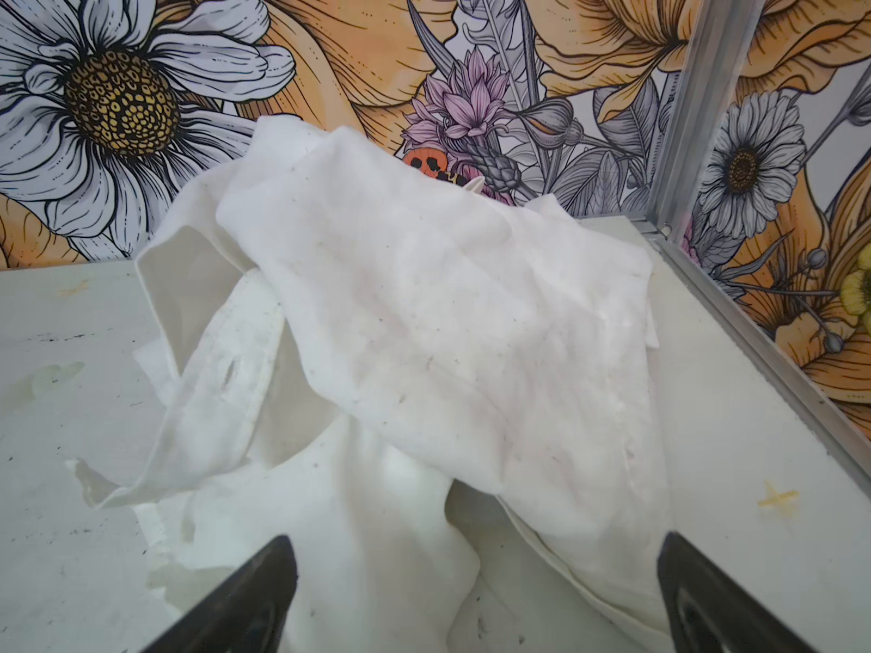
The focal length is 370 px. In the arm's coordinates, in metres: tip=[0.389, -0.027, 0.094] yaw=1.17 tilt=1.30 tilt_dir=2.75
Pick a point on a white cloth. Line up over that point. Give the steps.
White cloth: pixel (466, 336)
Where the gripper would land: (483, 641)
Error right in the image ≈ -0.002 m
Error up in the image ≈ 0.084 m
Image right, in the arm's axes = (cos(yaw), sin(yaw)) = (cos(1.17), sin(1.17)) = (0.390, 0.921)
Image up, in the arm's axes = (-sin(yaw), cos(yaw)) = (-0.921, 0.390)
Move = error right × image right + error up × image up = -0.002 × (0.390, 0.921) + 0.084 × (-0.921, 0.390) = (-0.078, 0.031) m
New position = tip + move = (0.389, -0.027) + (-0.078, 0.031) = (0.311, 0.004) m
Distance to move = √((-0.078)² + 0.031²) = 0.084 m
Lined up to begin with (within 0.02 m)? 0.084 ≥ 0.02, so no
